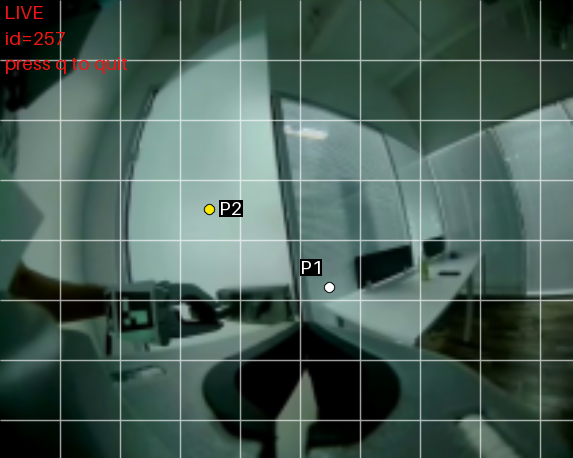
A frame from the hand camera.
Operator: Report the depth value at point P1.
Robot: Roughly 95.3 cm.
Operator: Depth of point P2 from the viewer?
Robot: It's roughly 79.0 cm from the lens.
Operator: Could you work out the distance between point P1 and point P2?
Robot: My estimate is 83.4 cm.
